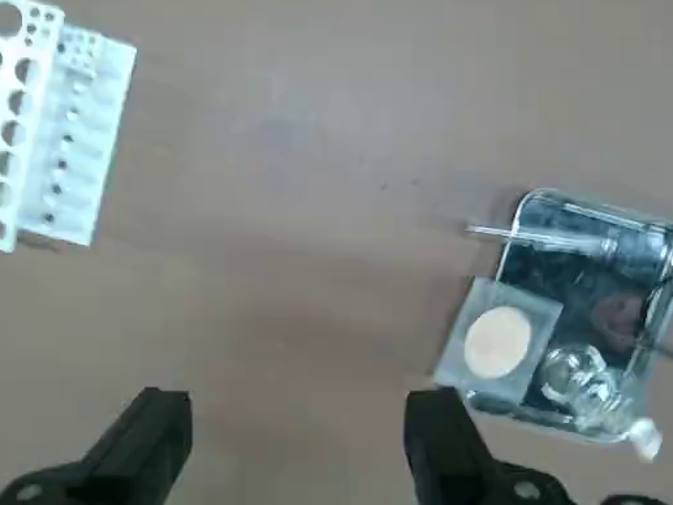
depth reading for pixel (212, 242)	555 mm
pixel (344, 383) z-depth	585 mm
distance from camera to pixel (486, 1)	521 mm
pixel (255, 294) camera distance	565 mm
pixel (61, 138)–pixel (344, 383) distance	409 mm
depth to pixel (169, 233)	552 mm
pixel (285, 447) depth	596 mm
